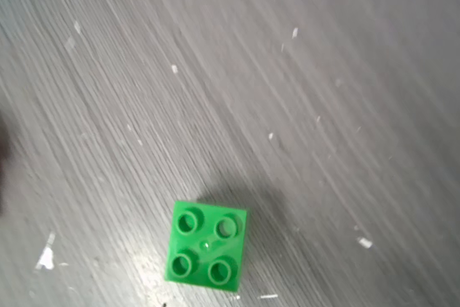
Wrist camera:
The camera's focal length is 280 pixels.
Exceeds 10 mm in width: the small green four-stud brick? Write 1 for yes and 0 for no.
1
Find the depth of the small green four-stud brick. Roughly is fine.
I'd say 117 mm.
